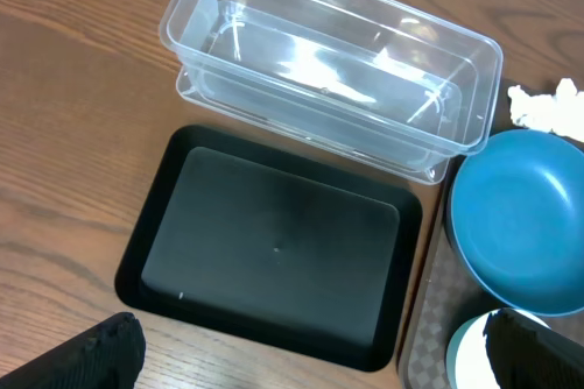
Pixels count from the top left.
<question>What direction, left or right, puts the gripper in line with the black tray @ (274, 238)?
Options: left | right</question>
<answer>left</answer>
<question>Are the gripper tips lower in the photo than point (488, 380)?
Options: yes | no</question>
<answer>no</answer>
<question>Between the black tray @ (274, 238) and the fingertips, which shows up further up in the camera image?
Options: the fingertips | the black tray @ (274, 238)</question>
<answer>the black tray @ (274, 238)</answer>
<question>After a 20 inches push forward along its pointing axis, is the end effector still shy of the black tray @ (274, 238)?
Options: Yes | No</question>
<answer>No</answer>
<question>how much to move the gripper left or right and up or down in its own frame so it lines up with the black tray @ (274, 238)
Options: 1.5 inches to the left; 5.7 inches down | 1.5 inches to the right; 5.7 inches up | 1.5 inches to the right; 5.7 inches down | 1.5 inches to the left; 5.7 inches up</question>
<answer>1.5 inches to the left; 5.7 inches down</answer>
